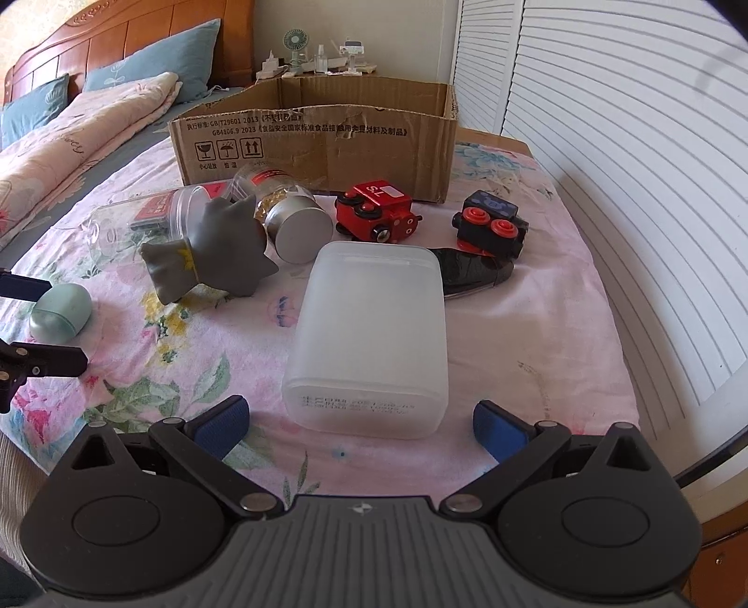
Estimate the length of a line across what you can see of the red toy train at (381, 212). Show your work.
True size ≈ 5.2 cm
Opposite edges: (336, 212), (411, 212)
Size in pixels = 411 - 336 = 75 px
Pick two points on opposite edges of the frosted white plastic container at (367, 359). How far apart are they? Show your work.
True size ≈ 6.0 cm
Opposite edges: (295, 334), (446, 345)
Size in pixels = √((446 - 295)² + (345 - 334)²) = 151 px
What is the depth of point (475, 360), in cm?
17.2
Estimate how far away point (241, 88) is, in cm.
107.8
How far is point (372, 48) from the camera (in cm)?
118.0
